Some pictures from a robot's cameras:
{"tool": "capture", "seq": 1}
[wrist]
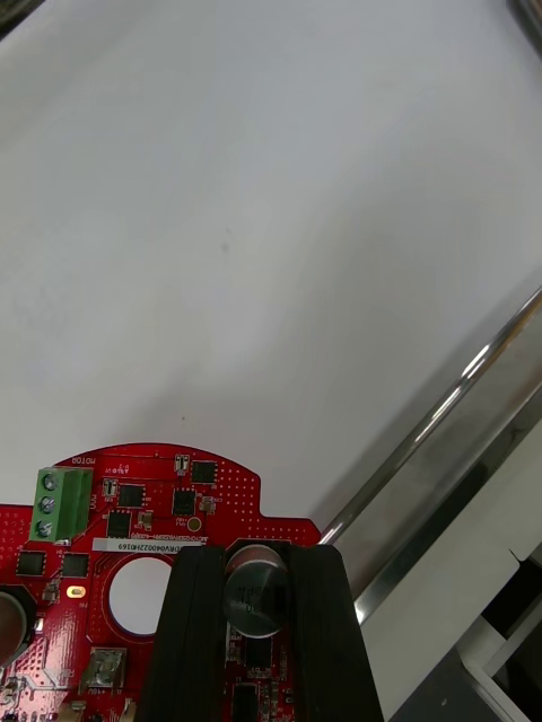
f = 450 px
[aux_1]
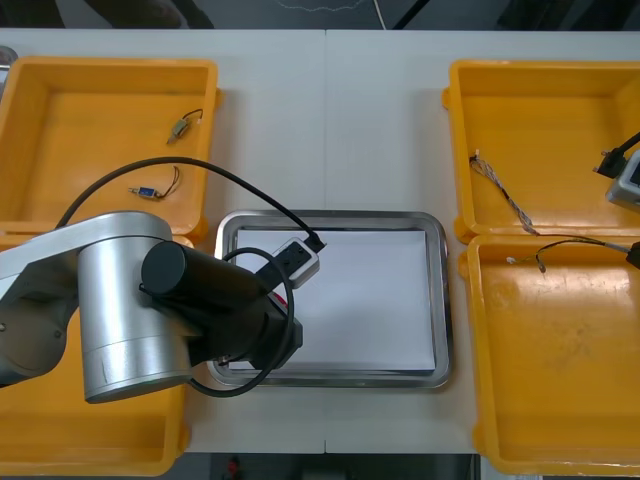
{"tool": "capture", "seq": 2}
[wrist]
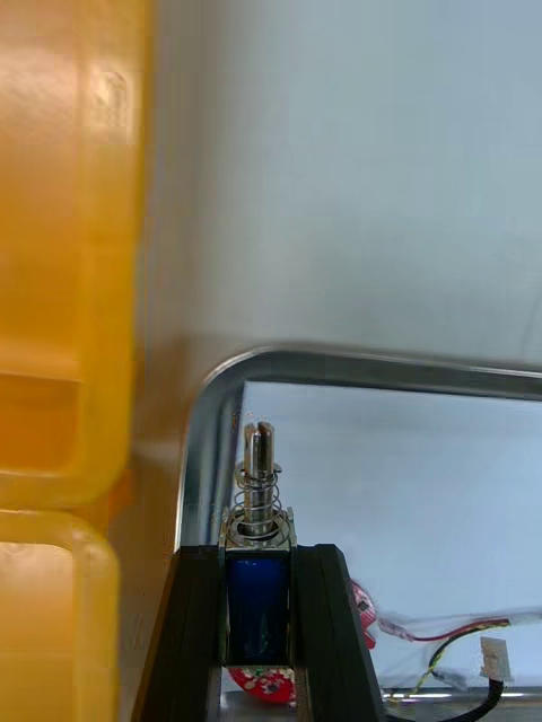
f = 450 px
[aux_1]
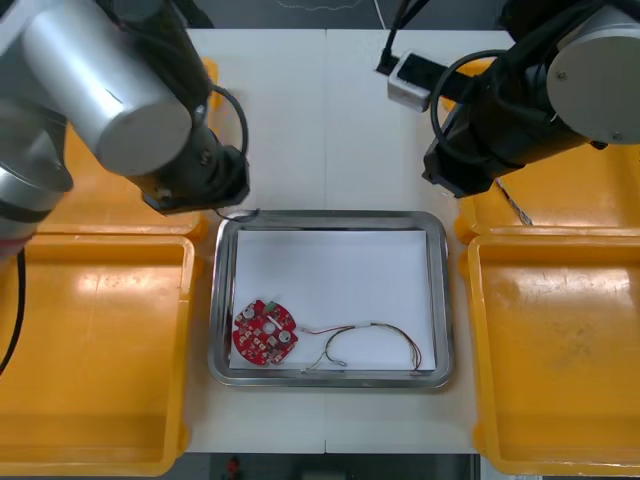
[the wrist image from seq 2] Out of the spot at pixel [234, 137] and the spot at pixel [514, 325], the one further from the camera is the spot at pixel [514, 325].
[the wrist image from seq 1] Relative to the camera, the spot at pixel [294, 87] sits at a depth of 0.167 m.
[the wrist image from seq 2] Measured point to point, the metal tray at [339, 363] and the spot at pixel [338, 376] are 0.007 m apart.
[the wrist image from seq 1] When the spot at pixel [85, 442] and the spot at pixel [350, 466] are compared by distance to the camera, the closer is the spot at pixel [85, 442].
